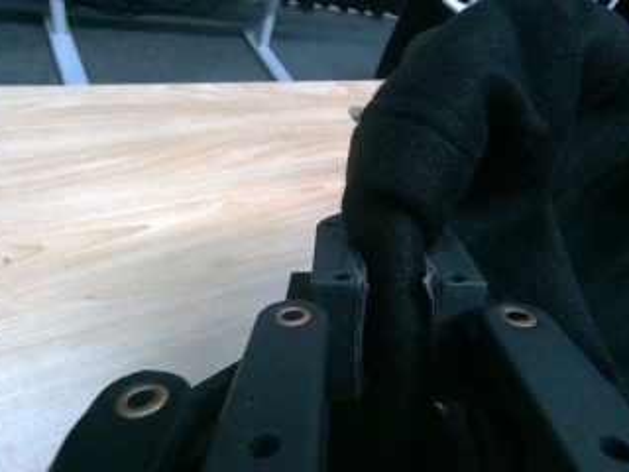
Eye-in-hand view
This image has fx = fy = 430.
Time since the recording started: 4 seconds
[request] how far away is the spot near (x=531, y=168) from the camera in this shot
[reply] Approx. 11.5 centimetres
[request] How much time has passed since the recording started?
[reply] 4 seconds
[request] Would you say the point at (x=14, y=48) or the point at (x=455, y=258) is farther from the camera?
[reply] The point at (x=14, y=48)
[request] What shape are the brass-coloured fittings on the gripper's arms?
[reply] They are round rings with a hole in the middle.
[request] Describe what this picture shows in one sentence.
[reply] A black gripper is pinching a piece of dark fabric over a light wood-grain table, with pale metal legs visible in the background.
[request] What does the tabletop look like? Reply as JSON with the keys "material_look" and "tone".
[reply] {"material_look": "wood grain", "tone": "light"}
[request] I'd like the distance from the camera to the point at (x=278, y=75).
[reply] Approx. 168.5 centimetres
[request] Is the point at (x=168, y=42) nearer to the point the photo was taken from than the point at (x=358, y=337)? Return a boolean.
[reply] False
